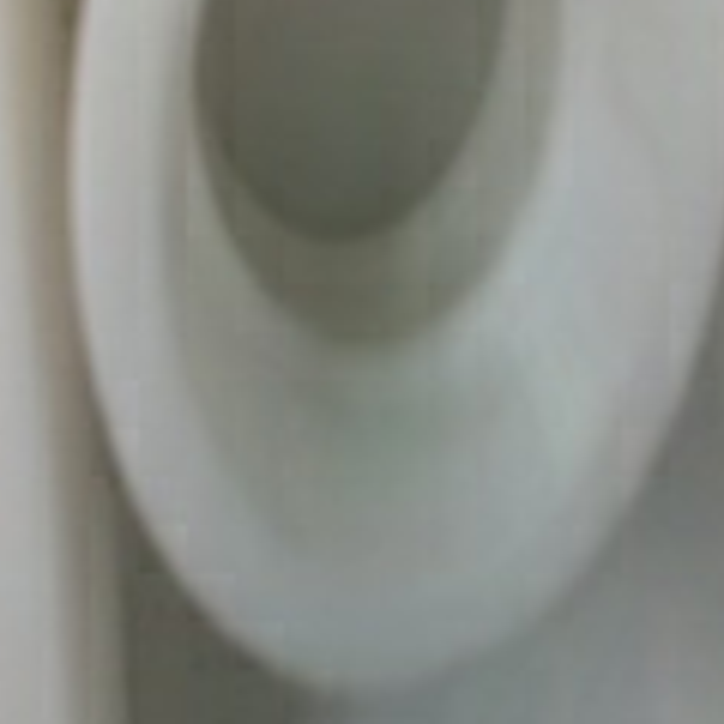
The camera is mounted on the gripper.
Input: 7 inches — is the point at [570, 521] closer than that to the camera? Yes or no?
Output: Yes
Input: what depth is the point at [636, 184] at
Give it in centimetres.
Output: 8.1 centimetres
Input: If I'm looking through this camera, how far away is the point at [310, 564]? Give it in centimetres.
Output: 8.2 centimetres
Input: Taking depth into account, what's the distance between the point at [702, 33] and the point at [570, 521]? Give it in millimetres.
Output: 26 millimetres
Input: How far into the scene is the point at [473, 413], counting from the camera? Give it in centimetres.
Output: 8.6 centimetres
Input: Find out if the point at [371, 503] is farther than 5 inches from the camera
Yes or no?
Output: No
